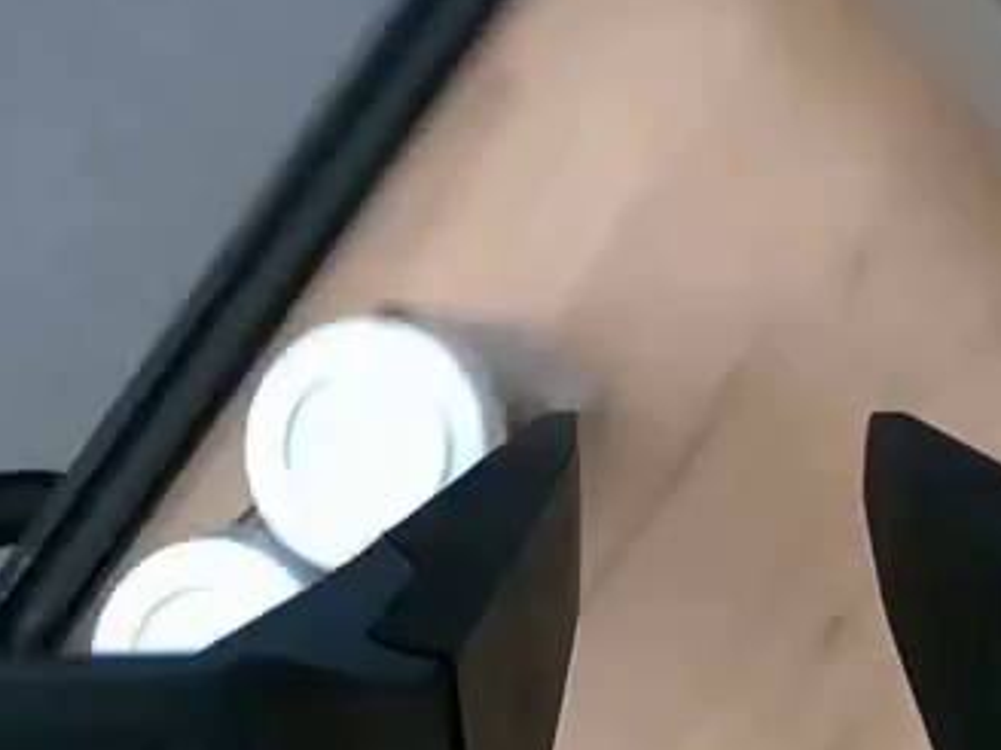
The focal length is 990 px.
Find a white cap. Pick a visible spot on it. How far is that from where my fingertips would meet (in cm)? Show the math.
Where the fingertips would meet: pixel (728, 470), depth ≈ 11.0 cm
White cap: pixel (373, 407), depth ≈ 17.2 cm
Forward = object depth − fingertip depth = 17.2 − 11.0 = 6.2 cm
Right of the fingertips ≈ -5.6 cm
Down from the fingertips ≈ 0.0 cm
Distance = √(forward² + right² + down²) = √(6.2² + (-5.6)² + 0.0²) = 8.4 cm
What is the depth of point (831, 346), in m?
0.27
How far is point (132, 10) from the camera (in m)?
1.20
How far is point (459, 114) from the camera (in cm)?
28.4
